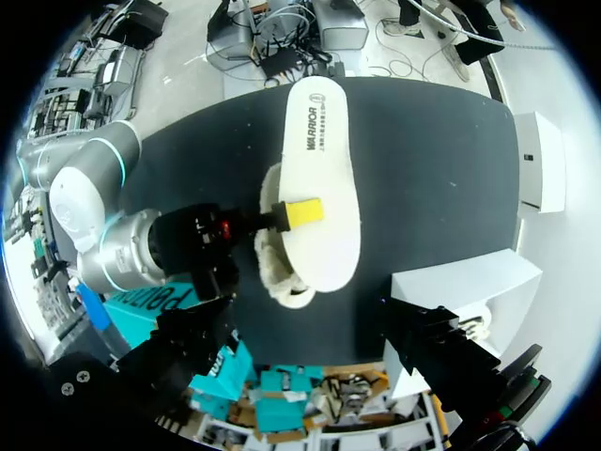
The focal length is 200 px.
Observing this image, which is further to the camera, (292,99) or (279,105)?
(279,105)

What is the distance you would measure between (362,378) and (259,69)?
93.12 inches

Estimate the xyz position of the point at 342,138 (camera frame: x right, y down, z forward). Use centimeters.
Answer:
(3.8, -9.7, 19.1)

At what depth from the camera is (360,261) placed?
365 millimetres

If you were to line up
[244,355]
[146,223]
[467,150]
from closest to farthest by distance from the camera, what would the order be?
[146,223] → [467,150] → [244,355]

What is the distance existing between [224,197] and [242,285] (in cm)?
19.0

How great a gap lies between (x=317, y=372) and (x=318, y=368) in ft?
0.129

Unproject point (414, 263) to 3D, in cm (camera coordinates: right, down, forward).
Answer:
(21.9, 6.6, 35.6)

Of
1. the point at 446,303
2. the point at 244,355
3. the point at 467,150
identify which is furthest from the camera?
the point at 244,355

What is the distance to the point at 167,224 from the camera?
156mm

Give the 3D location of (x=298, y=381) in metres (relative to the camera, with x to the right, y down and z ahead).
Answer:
(-0.055, 1.024, 1.075)

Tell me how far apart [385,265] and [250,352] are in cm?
44.7

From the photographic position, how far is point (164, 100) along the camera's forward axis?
2.991ft

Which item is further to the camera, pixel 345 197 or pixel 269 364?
pixel 269 364

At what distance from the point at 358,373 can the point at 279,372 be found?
774 millimetres

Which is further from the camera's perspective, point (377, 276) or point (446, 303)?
point (377, 276)

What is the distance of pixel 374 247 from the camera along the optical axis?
35.4 centimetres

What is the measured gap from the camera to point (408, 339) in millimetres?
75

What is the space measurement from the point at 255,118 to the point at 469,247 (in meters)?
0.508

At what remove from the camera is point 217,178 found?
0.341 meters

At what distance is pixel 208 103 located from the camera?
3.035 ft

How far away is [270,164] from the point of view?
32.5 cm

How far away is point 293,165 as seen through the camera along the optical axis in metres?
0.192
